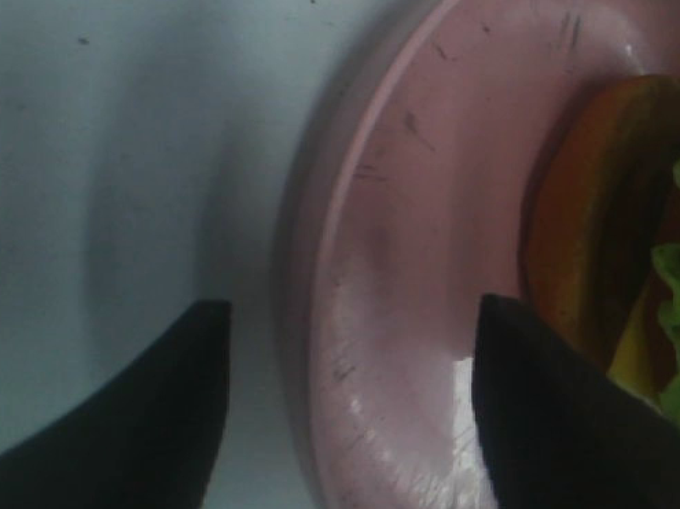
how far from the pink plate at (445, 121) are the gripper tips right now
Measure in mm. Digits only.
82
How far to the left or right of where the gripper is pointing is the burger at (657, 257), in mm? Digits only. Positive means left.
-72
